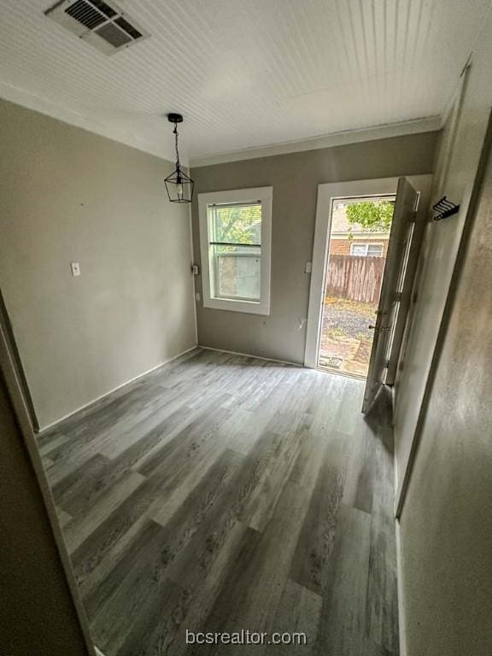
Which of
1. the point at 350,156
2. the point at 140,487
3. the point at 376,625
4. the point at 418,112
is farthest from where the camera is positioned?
the point at 350,156

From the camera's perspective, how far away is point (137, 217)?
2.70 m

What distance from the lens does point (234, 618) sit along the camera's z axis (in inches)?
41.8

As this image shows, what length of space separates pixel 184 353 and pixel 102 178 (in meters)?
2.22

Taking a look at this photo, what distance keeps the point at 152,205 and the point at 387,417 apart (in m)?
3.19

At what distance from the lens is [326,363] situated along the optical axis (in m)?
3.51

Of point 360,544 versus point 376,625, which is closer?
point 376,625

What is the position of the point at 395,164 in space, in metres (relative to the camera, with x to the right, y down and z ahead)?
(1.34, -1.48, 2.35)

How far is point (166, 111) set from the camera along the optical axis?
2.05m

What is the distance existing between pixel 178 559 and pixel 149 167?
10.7 ft

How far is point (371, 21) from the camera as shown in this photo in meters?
1.21

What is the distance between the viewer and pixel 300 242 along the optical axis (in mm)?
2896

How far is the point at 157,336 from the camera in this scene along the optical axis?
3.21 meters

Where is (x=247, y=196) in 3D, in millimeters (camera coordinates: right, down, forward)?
(15, -1514, 3008)

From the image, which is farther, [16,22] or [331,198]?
[331,198]

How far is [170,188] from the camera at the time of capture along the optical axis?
3061 mm

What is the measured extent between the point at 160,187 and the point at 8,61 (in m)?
1.49

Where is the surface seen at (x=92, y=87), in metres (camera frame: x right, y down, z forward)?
(-1.02, -1.60, 1.74)

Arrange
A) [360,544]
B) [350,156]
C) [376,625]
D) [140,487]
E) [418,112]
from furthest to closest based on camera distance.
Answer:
1. [350,156]
2. [418,112]
3. [140,487]
4. [360,544]
5. [376,625]

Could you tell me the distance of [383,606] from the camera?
1.11 m

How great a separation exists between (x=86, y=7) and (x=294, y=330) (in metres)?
2.83

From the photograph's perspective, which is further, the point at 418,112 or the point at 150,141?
the point at 150,141

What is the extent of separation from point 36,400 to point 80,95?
2.28 meters
